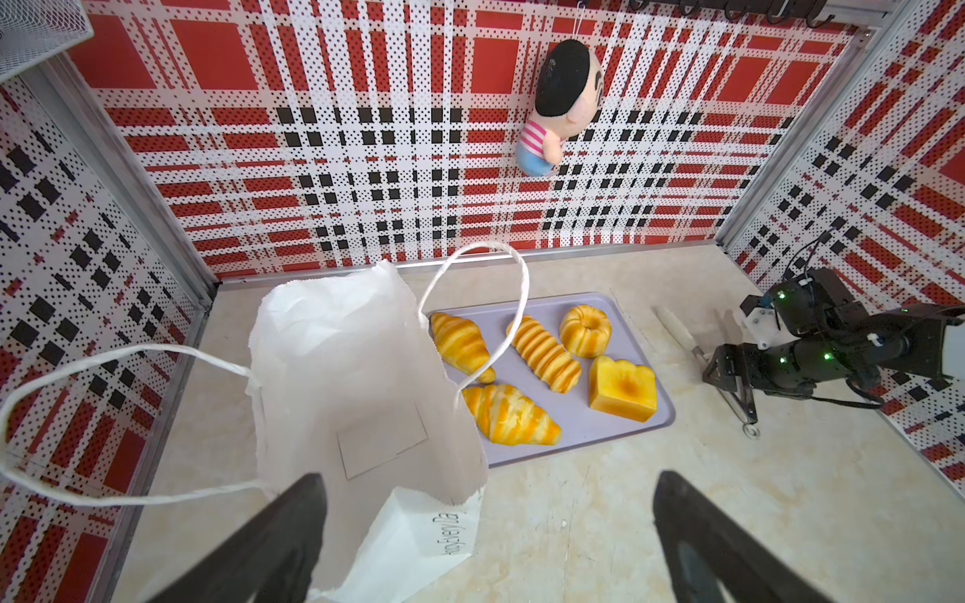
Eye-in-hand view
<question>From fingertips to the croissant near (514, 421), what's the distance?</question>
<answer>387 millimetres</answer>
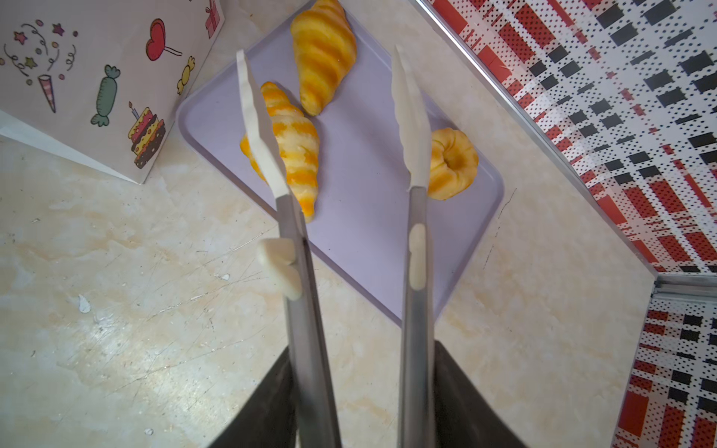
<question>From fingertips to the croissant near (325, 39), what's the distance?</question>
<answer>325 millimetres</answer>
